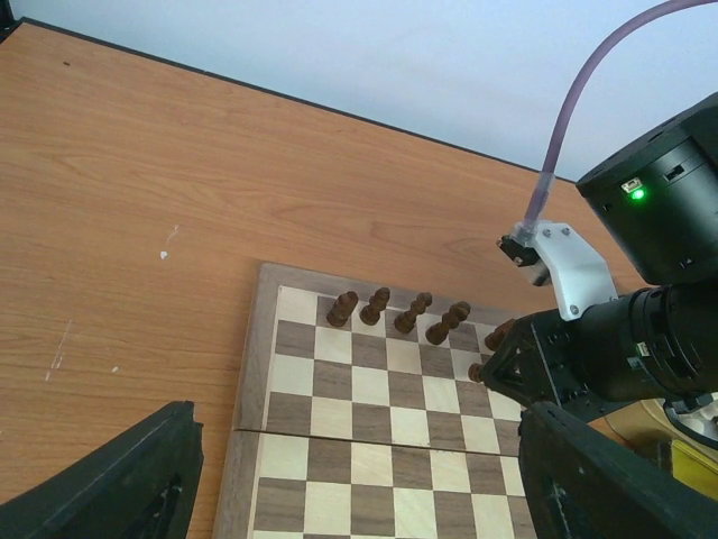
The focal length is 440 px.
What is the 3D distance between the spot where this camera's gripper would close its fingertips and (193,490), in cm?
4.0

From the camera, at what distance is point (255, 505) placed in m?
0.267

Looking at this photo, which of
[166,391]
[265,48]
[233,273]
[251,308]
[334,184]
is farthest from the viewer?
[265,48]

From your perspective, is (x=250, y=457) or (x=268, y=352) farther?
(x=268, y=352)

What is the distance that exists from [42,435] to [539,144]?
696mm

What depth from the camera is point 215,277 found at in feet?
1.249

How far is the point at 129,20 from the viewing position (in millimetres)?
527

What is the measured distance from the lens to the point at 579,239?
29.4 cm

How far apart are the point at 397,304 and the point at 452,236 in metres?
0.159

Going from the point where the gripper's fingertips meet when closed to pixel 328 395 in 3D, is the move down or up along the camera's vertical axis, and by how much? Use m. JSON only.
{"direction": "down", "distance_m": 0.058}

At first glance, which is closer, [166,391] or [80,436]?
[80,436]

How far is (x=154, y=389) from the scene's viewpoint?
1.022ft

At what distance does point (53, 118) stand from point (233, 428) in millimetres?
358

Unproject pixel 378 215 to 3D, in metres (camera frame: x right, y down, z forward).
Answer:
(0.026, -0.063, 0.497)

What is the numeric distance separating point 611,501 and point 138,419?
0.999 ft

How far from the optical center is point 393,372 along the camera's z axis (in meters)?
0.355

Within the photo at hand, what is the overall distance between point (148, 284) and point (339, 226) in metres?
0.196

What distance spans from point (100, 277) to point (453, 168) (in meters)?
0.448

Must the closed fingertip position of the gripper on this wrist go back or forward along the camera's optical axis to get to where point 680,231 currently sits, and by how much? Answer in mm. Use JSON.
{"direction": "forward", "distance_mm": 84}

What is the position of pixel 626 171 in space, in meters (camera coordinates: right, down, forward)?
(0.114, -0.042, 0.184)

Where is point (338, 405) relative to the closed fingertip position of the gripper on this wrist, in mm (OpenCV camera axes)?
(-14, 64, 228)

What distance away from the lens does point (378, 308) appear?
36.1 centimetres

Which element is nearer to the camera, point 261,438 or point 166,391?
point 261,438

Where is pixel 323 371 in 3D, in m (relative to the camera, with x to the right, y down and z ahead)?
(-0.024, 0.076, 0.335)

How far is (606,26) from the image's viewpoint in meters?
0.536

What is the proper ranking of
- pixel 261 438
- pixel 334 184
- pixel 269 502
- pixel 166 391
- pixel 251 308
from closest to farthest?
1. pixel 269 502
2. pixel 261 438
3. pixel 166 391
4. pixel 251 308
5. pixel 334 184

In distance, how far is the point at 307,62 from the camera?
0.573 meters
